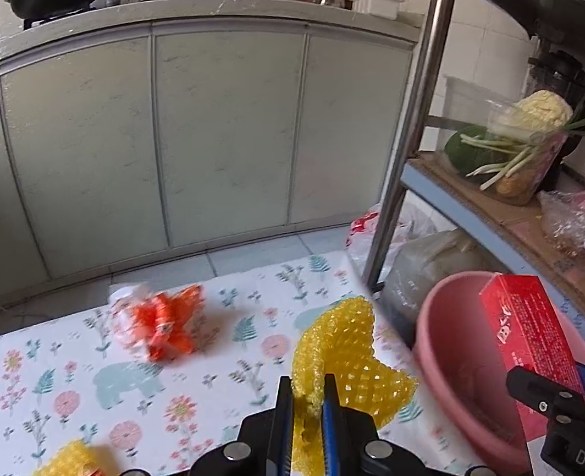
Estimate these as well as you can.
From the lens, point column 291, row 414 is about 9.2 centimeters away.
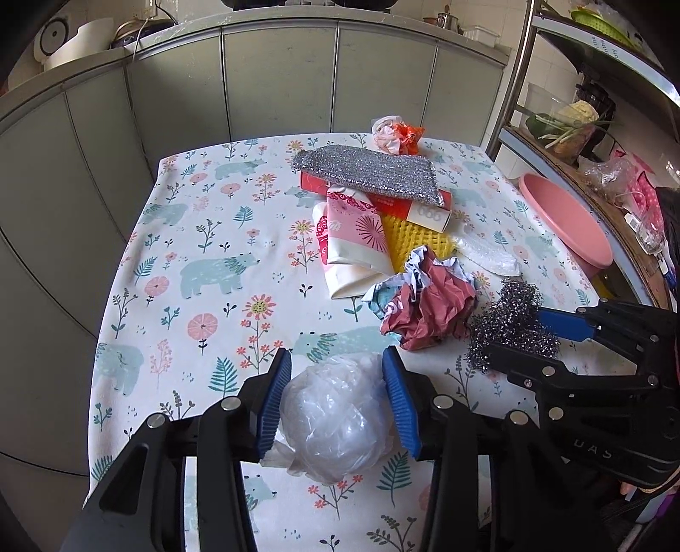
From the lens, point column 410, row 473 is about 11.5 centimeters away.
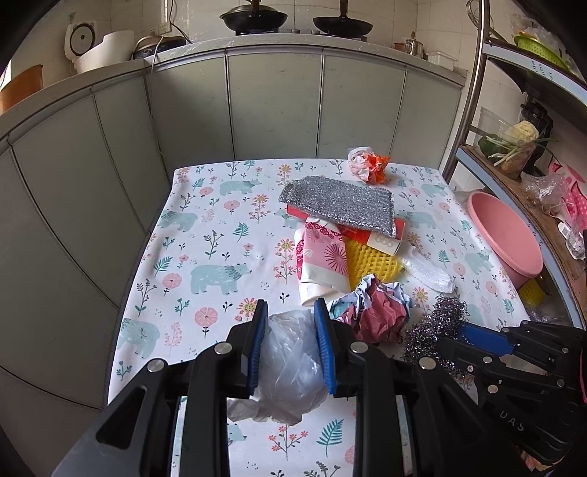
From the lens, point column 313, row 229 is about 22.6 centimeters away.
